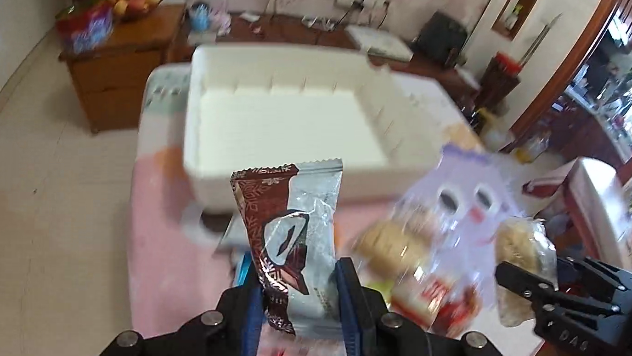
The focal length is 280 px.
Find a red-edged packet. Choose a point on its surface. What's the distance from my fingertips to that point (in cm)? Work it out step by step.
Where the fingertips would meet: pixel (296, 268), depth ≈ 13.1 cm
Red-edged packet: pixel (287, 203), depth ≈ 11.5 cm
Forward = object depth - fingertip depth = 11.5 - 13.1 = -1.6 cm
Right of the fingertips ≈ -0.4 cm
Down from the fingertips ≈ -3.1 cm
Total distance = sqrt(forward^2 + right^2 + down^2) = sqrt((-1.6)^2 + (-0.4)^2 + (-3.1)^2) = 3.5 cm
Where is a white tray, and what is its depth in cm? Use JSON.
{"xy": [262, 106], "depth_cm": 45.0}
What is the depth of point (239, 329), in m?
0.078
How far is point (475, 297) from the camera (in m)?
0.324
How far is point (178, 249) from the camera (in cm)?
30.5
